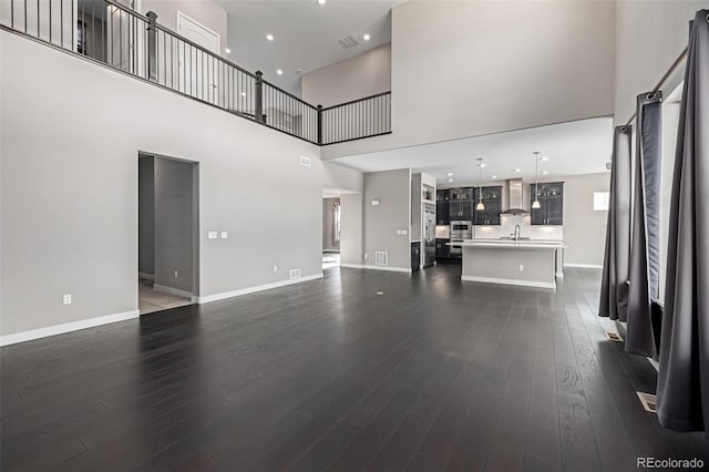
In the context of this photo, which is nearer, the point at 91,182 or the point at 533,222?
the point at 91,182

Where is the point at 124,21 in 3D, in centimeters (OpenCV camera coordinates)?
(-409, -381, 538)

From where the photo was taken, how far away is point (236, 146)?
18.4 feet

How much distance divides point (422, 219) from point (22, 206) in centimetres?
823

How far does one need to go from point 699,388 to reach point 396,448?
5.25 ft

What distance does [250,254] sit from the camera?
588cm

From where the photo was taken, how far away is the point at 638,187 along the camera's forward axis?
2746 mm

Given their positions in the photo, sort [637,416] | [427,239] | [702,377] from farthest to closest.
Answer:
[427,239] → [637,416] → [702,377]

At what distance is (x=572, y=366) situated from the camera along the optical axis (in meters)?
2.78

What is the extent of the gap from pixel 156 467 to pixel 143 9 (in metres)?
7.04

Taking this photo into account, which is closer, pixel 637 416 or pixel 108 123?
pixel 637 416

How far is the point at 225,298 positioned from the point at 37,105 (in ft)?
11.4

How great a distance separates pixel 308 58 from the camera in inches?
334

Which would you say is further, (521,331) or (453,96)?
(453,96)

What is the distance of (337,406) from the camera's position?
2.13 m

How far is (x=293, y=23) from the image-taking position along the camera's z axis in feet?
22.6

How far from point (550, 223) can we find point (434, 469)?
10760mm

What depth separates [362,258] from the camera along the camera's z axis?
9.27 meters

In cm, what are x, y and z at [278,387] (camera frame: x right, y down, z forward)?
(-60, 120, 240)

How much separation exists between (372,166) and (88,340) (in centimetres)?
678

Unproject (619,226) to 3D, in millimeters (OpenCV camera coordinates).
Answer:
(2908, -103, 3314)

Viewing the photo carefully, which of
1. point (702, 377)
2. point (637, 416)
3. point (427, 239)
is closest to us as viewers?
point (702, 377)

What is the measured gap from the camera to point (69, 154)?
11.9ft
